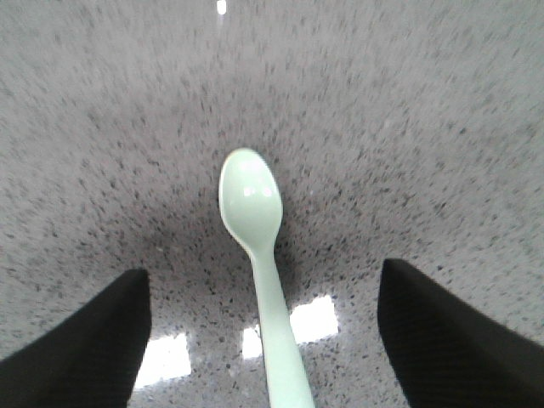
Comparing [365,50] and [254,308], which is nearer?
[254,308]

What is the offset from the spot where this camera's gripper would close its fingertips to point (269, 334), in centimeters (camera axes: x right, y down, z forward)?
(0.4, 4.6, 9.6)

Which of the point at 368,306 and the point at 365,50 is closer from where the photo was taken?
the point at 368,306

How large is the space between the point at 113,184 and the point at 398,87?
0.174 m

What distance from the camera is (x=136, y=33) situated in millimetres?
245

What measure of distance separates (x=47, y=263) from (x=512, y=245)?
0.257m

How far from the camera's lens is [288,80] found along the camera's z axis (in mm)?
248

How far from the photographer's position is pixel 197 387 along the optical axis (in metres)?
0.218

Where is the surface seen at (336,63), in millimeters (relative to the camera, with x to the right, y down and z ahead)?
(45, -74, 253)

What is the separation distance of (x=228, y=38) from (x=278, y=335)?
0.554 feet

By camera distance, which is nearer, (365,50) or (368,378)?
(368,378)

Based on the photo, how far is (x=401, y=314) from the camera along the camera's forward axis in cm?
10.6

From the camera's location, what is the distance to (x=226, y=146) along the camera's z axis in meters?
0.238

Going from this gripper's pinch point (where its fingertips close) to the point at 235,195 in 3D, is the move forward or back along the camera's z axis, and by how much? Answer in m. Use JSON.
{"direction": "forward", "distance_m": 0.103}

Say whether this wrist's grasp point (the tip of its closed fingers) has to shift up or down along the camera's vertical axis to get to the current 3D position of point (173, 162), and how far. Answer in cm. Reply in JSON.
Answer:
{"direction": "up", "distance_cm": 4.3}

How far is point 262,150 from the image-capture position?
0.240 m

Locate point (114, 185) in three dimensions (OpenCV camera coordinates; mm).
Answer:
(-80, -1, 230)

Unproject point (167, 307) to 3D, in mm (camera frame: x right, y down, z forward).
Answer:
(-49, 63, 223)

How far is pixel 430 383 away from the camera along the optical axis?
0.093m

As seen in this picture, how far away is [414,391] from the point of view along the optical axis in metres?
0.101

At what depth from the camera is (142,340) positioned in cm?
11.4

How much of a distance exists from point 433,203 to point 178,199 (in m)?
0.145

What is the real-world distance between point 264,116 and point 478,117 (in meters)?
0.129

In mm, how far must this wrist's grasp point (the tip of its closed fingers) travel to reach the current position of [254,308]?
112

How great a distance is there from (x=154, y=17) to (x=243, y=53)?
0.056 m
